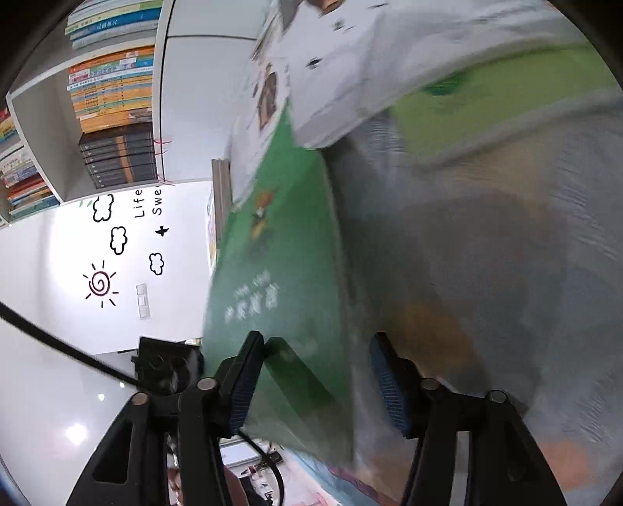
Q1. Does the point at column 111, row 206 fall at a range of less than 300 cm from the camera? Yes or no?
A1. Yes.

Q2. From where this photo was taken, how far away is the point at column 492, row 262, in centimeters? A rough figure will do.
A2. Estimated at 7 cm.

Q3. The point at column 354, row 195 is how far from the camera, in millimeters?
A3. The depth is 128 mm.

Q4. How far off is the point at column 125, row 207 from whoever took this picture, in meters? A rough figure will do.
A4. Somewhere near 1.34 m.

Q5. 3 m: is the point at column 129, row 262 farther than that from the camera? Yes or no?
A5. No.

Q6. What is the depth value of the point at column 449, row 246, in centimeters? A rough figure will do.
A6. Depth: 8 cm.

